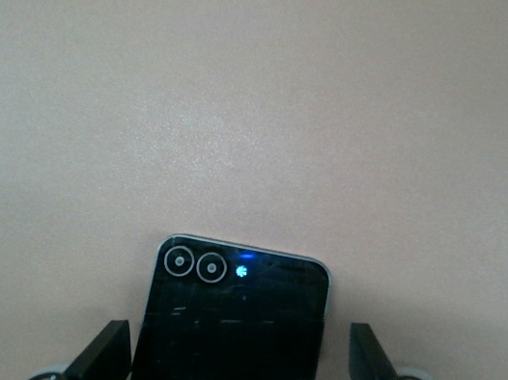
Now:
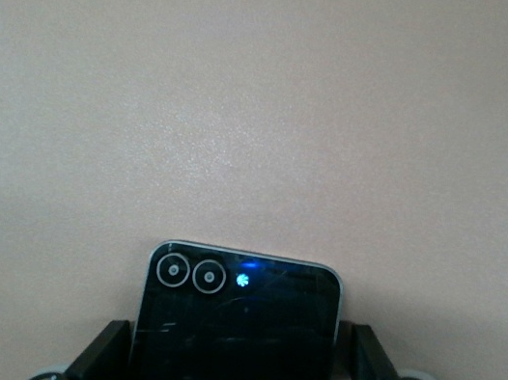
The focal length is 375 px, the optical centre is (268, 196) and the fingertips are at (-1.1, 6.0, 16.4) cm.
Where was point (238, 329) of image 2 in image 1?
[237, 313]
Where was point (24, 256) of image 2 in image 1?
[41, 245]
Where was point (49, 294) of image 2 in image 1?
[64, 281]
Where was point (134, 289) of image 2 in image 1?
[142, 278]
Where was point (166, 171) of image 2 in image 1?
[173, 170]
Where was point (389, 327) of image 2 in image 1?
[374, 317]
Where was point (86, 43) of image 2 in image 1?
[99, 50]
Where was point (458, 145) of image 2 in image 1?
[440, 152]
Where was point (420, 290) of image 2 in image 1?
[402, 284]
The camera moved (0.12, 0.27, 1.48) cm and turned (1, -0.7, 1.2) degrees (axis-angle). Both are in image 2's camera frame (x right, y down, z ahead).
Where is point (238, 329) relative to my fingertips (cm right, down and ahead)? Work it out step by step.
In image 1: (237, 313)
Lens distortion: small
Without the rotation = (237, 313) rotated by (-1, 0.7, -1.2) degrees = (244, 321)
Parallax in y = 321 - 329 = -8 px, too small to triangulate
Estimated depth ≈ 13.4 cm
Right of the camera = (x - centre x) * depth / focal length = (238 - 268) * 13.4 / 375 = -1.1 cm
Down from the camera = (y - centre y) * depth / focal length = (329 - 196) * 13.4 / 375 = 4.8 cm
From the fingertips = (right, down, depth) - fingertips = (-1.1, 4.8, 13.4) - (-1.1, 6.0, 16.4) = (0.0, -1.2, -3.0) cm
Between the fingers? maybe
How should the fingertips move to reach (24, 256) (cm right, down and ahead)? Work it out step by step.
In image 1: (41, 245)
Lens distortion: small
Without the rotation = (41, 245) rotated by (-1, 0.7, -1.2) degrees = (48, 256)
Parallax in x = 48 - 24 = 24 px
Pixels from centre = 48 - 268 = -220 px
Depth = (focal length * move right - pixels from centre * move ahead) / parallax = (375 * 0.12 - (-220) * 1.48) / 24 = (45 - (-325.6)) / 24 = 370.6 / 24 = 15.4 cm
Right of the camera = (x - centre x) * depth / focal length = (24 - 268) * 15.4 / 375 = -10.0 cm
Down from the camera = (y - centre y) * depth / focal length = (256 - 196) * 15.4 / 375 = 2.5 cm
From the fingertips = (right, down, depth) - fingertips = (-10.0, 2.5, 15.4) - (-1.1, 6.0, 16.4) = (-8.9, -3.5, -1.0) cm
Between the fingers? no
